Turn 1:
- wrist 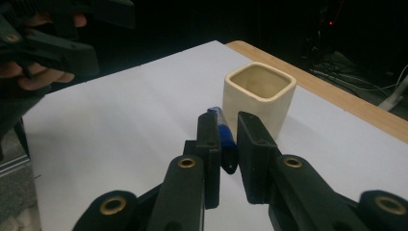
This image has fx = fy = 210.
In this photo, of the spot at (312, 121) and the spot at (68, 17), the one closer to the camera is the spot at (68, 17).
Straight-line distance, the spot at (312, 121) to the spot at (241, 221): 0.236 meters.
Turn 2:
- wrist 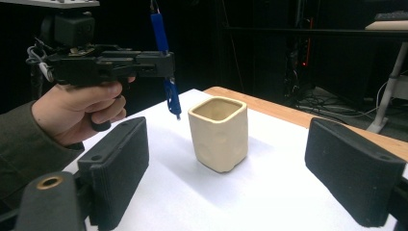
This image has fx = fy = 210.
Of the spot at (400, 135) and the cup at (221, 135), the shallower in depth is the cup at (221, 135).
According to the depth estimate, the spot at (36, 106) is 0.251 meters from the camera.
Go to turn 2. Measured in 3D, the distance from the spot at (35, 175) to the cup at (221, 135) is 0.247 meters.
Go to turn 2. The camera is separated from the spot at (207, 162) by 0.369 meters.
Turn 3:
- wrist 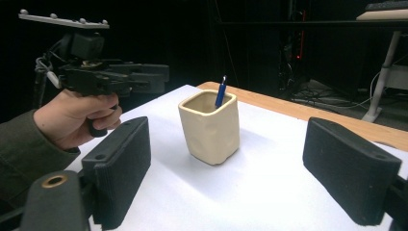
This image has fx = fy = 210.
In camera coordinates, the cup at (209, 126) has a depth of 0.322 meters.
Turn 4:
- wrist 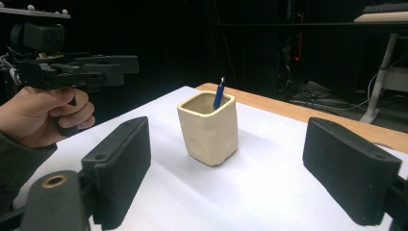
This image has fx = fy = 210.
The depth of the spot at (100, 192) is 0.065 meters.
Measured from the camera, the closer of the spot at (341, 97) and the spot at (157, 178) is the spot at (157, 178).
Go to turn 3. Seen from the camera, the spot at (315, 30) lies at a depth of 1.854 meters.
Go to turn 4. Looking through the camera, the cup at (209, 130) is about 0.326 meters away.
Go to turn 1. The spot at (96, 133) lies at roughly 0.359 meters from the camera.
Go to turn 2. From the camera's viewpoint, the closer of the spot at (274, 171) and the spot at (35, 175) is the spot at (35, 175).
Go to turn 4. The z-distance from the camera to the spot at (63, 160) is 0.444 meters.
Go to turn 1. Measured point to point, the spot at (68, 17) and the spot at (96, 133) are 0.209 meters apart.
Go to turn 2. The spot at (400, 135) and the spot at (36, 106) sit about 1.921 meters from each other.
